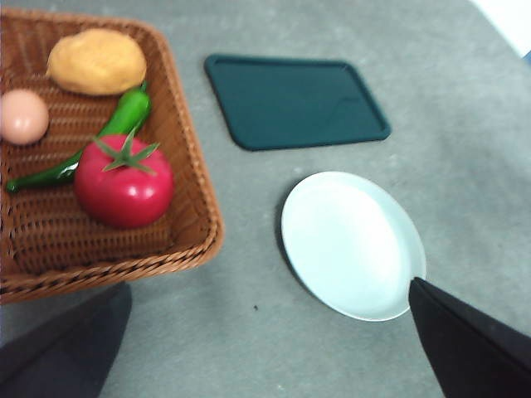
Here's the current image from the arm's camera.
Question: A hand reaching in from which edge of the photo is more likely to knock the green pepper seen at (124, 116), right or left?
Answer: left

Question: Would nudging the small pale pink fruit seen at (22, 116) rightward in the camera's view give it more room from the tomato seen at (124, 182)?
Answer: no

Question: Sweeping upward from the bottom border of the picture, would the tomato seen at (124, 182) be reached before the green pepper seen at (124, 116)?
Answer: yes

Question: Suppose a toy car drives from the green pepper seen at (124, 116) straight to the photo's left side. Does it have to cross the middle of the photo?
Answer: no

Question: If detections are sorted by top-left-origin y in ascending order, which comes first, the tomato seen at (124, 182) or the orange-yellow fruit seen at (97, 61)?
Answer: the orange-yellow fruit

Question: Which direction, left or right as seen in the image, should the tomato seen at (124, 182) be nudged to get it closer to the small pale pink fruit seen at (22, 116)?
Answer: left

